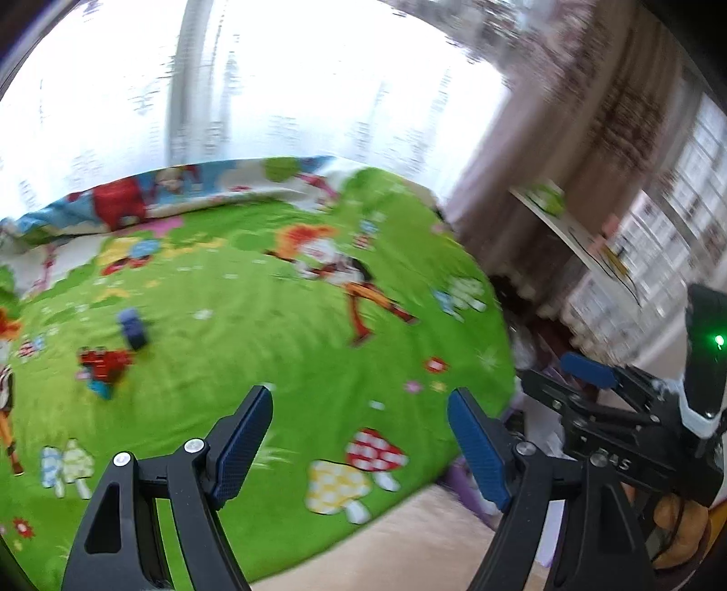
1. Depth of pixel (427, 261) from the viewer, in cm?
44.2 cm.
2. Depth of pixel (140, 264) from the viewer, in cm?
32.7 cm.
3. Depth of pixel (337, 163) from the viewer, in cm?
54.0 cm.
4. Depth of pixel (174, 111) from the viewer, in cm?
37.7 cm.
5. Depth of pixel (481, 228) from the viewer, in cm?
97.0 cm.
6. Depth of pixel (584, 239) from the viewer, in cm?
82.8 cm.
